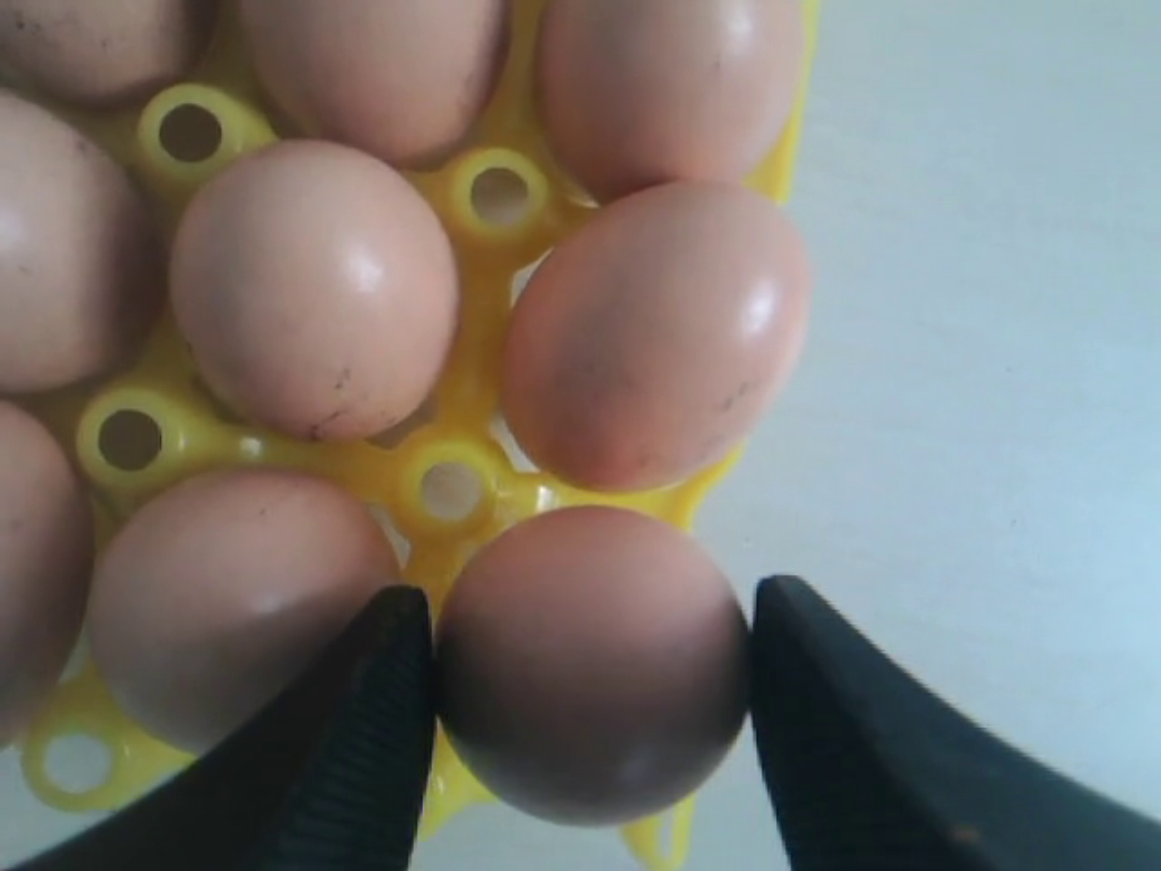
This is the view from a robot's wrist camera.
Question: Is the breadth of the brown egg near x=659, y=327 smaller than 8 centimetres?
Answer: Yes

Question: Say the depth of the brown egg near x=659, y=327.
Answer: Roughly 12.4 centimetres

